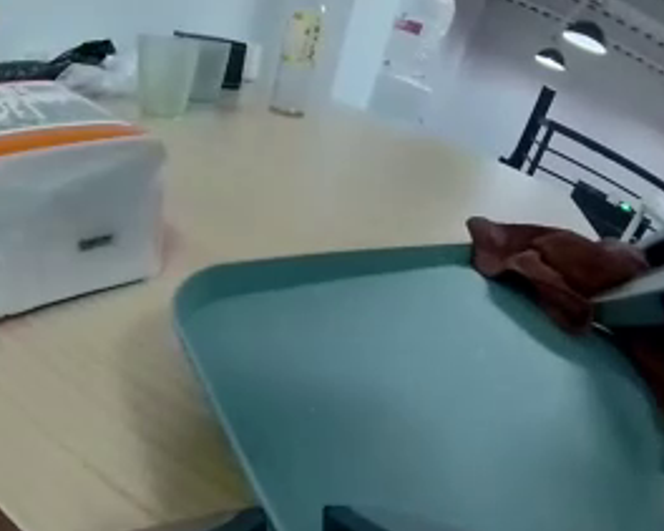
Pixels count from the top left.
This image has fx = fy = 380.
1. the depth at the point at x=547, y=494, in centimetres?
12.9
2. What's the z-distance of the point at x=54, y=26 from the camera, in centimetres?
55.0
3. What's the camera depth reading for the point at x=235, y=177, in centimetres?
33.1
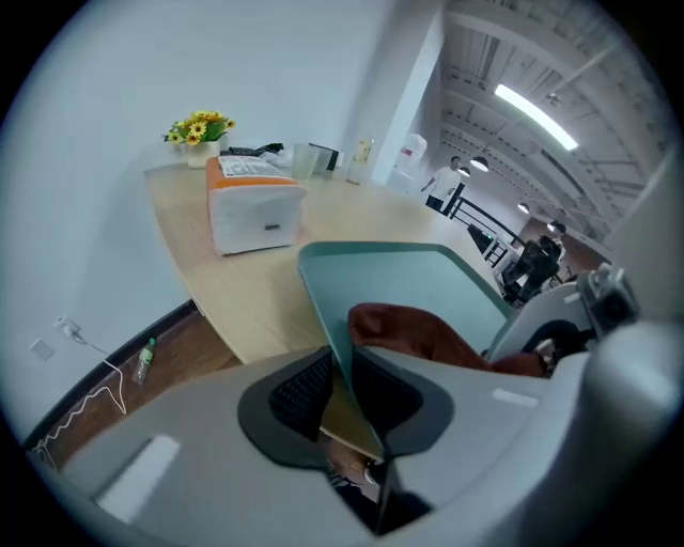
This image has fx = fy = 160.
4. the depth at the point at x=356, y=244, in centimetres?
20.6
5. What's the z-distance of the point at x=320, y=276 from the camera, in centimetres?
16.5
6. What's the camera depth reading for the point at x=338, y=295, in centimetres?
15.4
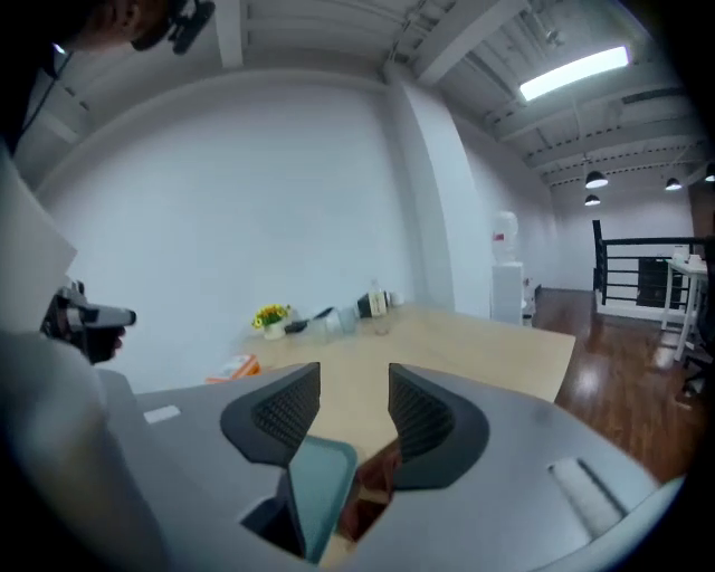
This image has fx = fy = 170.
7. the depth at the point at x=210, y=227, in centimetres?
75.6
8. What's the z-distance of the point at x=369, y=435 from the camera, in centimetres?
23.8
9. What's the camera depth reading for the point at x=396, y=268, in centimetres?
118.9
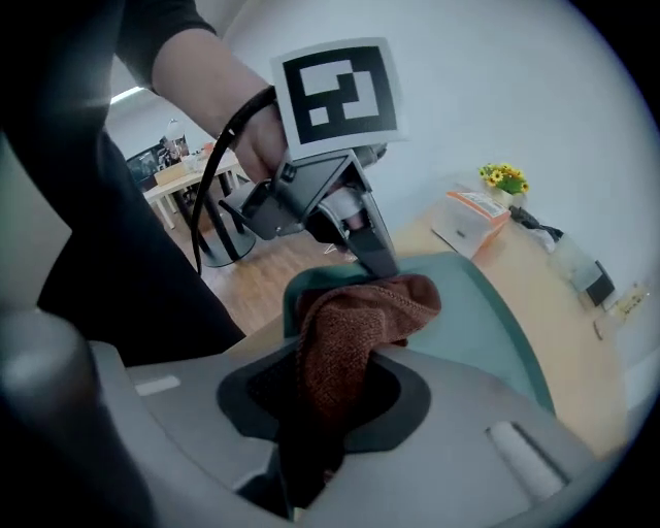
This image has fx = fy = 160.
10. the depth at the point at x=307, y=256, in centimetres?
128.1
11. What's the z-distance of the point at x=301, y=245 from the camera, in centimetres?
136.8
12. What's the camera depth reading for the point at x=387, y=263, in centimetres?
13.8
